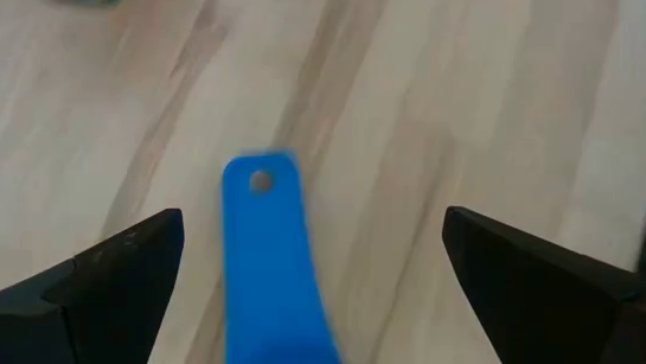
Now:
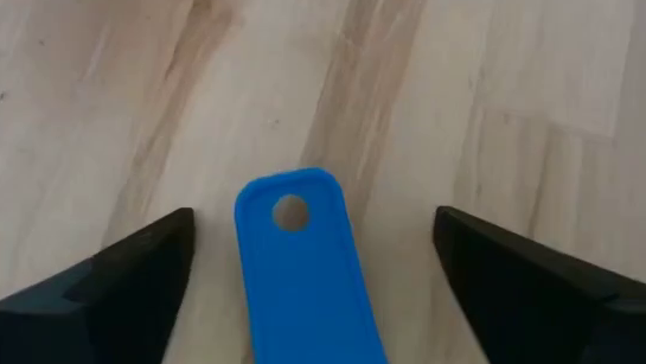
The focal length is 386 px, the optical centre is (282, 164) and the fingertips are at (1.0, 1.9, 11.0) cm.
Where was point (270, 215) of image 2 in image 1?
[248, 183]
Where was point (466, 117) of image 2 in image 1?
[391, 124]
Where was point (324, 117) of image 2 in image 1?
[289, 116]
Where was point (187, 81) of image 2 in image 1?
[188, 81]
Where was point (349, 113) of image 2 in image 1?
[308, 115]
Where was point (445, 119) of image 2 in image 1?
[376, 124]
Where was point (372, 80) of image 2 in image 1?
[327, 92]
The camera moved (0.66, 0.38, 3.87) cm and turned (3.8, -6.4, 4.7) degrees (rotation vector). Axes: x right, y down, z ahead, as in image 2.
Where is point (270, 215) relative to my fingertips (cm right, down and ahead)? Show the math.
Match in image 1: (248, 183)
Lens distortion: small
With the camera's turn undone = (248, 183) rotated by (-3.8, 6.4, -4.7) degrees = (294, 210)
Parallax in x = 294 - 270 = 24 px
Pixels from centre = 294 - 282 = 12 px
Depth = (focal length · move right - pixels from centre · move ahead) / parallax = (386 · 0.66 - 12 · 3.87) / 24 = (254.76 - 46.44) / 24 = 208.32 / 24 = 8.7 cm
Right of the camera = (x - centre x) · depth / focal length = (270 - 282) · 8.7 / 386 = -0.3 cm
Down from the camera = (y - centre y) · depth / focal length = (215 - 164) · 8.7 / 386 = 1.1 cm
From the fingertips = (right, down, depth) - fingertips = (-0.3, 1.1, 8.7) - (1.0, 1.9, 11.0) = (-1.3, -0.8, -2.3) cm
Between the fingers? maybe
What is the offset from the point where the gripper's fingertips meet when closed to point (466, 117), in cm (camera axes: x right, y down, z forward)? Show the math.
Match in image 1: (391, 124)
Lens distortion: small
With the camera's turn undone = (391, 124) rotated by (-3.8, 6.4, -4.7) degrees = (436, 138)
Parallax in x = 436 - 466 = -30 px
Pixels from centre = 436 - 282 = 154 px
Depth = (focal length · move right - pixels from centre · move ahead) / parallax = (386 · 0.66 - 154 · 3.87) / (-30) = (254.76 - 595.98) / (-30) = -341.22 / (-30) = 11.4 cm
Right of the camera = (x - centre x) · depth / focal length = (466 - 282) · 11.4 / 386 = 5.4 cm
Down from the camera = (y - centre y) · depth / focal length = (117 - 164) · 11.4 / 386 = -1.4 cm
From the fingertips = (right, down, depth) - fingertips = (5.4, -1.4, 11.4) - (1.0, 1.9, 11.0) = (4.4, -3.3, 0.4) cm
Between the fingers? no
